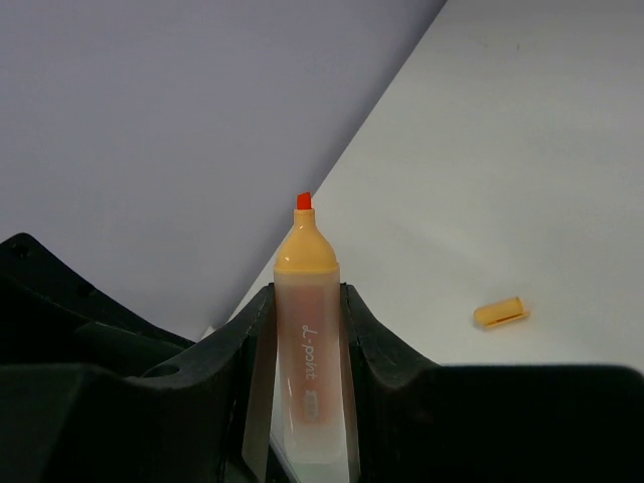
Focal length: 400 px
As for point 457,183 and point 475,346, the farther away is point 457,183.
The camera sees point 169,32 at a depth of 456mm.
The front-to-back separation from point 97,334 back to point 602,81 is 225mm.
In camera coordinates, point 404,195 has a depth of 496mm.
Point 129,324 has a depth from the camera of 171mm.
